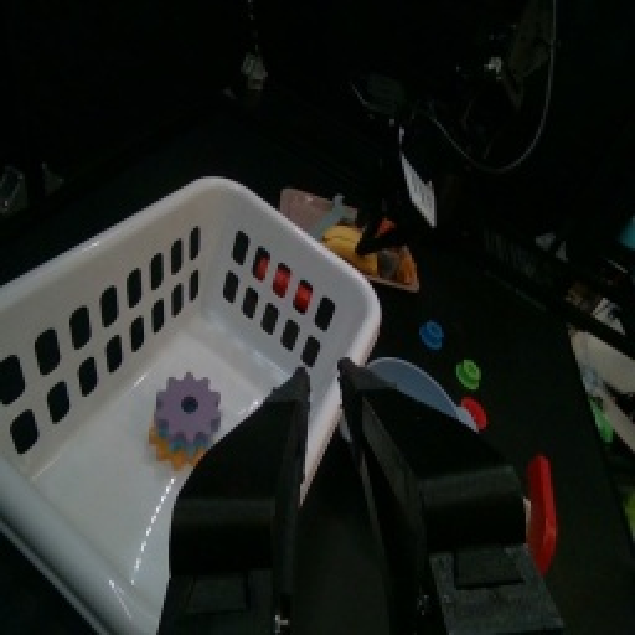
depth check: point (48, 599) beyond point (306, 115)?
no
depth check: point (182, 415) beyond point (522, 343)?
no
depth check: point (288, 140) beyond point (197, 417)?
yes
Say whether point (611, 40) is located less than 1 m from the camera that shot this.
yes
